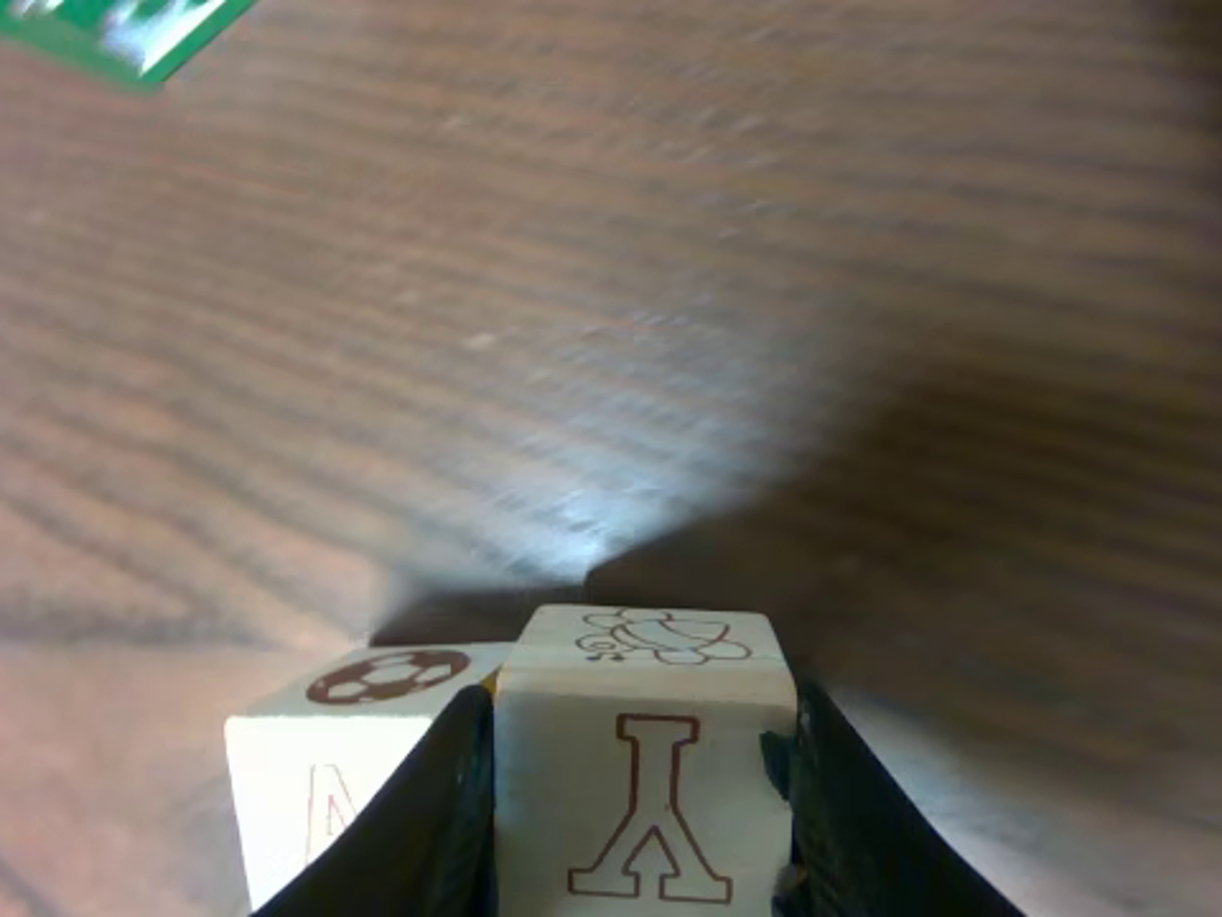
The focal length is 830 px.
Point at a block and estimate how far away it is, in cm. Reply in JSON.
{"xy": [647, 691], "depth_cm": 8.6}
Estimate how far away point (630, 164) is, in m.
0.111
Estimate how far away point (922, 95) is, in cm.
9.9
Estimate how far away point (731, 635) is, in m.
0.101
